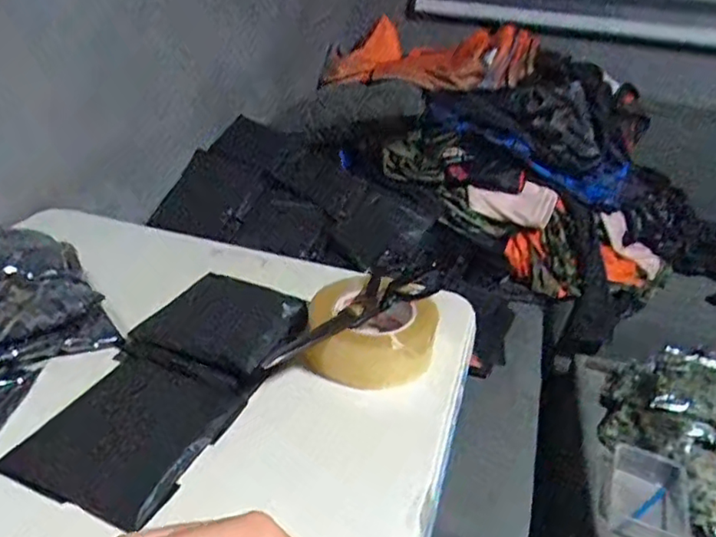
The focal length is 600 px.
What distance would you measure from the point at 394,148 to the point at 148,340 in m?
0.975

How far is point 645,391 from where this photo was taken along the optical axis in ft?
3.944

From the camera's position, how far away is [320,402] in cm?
54.6

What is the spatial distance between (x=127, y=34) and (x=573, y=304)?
42.57 inches

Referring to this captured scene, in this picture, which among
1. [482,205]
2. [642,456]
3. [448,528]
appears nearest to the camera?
[448,528]

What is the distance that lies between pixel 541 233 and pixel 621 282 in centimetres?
21.5

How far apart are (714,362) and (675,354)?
70 mm

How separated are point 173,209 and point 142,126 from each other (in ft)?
0.576

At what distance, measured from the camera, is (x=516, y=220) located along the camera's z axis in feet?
4.706

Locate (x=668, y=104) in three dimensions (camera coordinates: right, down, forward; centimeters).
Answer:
(98.6, -52.1, 192.5)

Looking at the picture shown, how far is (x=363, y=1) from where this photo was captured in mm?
1669

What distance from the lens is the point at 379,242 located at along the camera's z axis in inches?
52.57

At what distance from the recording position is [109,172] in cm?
116.7

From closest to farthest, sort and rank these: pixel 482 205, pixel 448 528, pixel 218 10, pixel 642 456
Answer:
1. pixel 448 528
2. pixel 642 456
3. pixel 218 10
4. pixel 482 205

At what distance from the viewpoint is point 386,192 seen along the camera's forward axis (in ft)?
4.339

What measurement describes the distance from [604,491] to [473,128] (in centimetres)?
89.9

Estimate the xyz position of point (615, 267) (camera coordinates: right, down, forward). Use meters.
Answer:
(0.601, -0.003, 1.415)

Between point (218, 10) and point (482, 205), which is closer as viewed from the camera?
point (218, 10)

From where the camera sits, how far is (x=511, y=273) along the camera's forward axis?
4.433 feet

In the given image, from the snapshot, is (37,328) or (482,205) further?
(482,205)

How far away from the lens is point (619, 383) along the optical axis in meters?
1.260

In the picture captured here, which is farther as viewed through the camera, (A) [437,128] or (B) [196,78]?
(A) [437,128]

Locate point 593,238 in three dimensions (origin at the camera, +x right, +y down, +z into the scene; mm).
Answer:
(562, -70, 1445)
